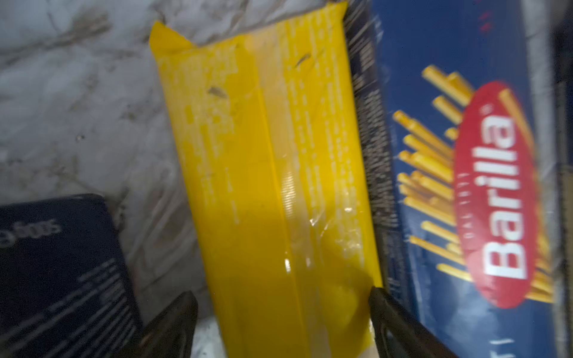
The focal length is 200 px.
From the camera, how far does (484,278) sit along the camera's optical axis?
7.8 cm

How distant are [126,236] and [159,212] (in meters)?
0.019

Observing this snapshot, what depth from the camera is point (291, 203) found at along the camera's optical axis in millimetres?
80

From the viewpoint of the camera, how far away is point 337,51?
81mm

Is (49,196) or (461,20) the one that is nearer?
(461,20)

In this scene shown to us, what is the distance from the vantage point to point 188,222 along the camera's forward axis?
0.333 feet

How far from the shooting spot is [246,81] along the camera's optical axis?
7.7 cm

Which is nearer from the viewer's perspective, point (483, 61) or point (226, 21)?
point (483, 61)

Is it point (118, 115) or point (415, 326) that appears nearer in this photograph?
point (415, 326)

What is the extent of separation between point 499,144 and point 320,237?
0.075m

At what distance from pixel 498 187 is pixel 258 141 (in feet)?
0.305

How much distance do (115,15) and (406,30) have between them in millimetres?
127

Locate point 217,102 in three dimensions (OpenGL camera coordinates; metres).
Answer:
(-0.025, 0.030, -0.077)

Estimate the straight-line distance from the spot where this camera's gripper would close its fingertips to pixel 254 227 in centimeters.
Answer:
4.0

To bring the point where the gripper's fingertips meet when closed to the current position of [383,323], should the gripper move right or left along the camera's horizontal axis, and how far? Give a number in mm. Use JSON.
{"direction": "right", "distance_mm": 41}

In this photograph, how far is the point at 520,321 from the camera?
7.7 centimetres

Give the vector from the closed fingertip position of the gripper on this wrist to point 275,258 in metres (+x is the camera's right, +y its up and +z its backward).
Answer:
(-0.003, 0.023, 0.015)

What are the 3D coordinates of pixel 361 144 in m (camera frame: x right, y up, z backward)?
(0.035, 0.017, -0.090)

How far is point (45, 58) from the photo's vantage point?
0.300 feet

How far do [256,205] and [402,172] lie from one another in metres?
0.058

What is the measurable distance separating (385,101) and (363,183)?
0.031m

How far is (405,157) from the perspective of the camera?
77 millimetres

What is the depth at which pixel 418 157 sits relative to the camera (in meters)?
0.077

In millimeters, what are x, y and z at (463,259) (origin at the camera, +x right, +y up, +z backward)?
(70, -27, -78)
